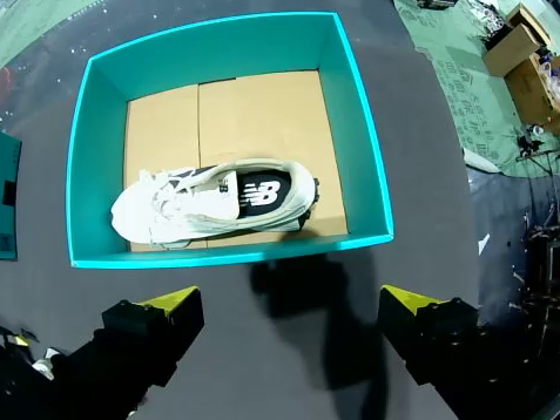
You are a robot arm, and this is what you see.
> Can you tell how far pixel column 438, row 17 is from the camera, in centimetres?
roughly 130.1 centimetres
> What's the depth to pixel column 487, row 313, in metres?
roughly 1.116 metres
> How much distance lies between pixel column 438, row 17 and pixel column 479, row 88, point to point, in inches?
roughly 29.9 inches
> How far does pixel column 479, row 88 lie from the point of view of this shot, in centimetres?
roughly 124.1 centimetres
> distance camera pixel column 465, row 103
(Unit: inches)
roughly 47.9 inches
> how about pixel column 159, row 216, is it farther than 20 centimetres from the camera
yes
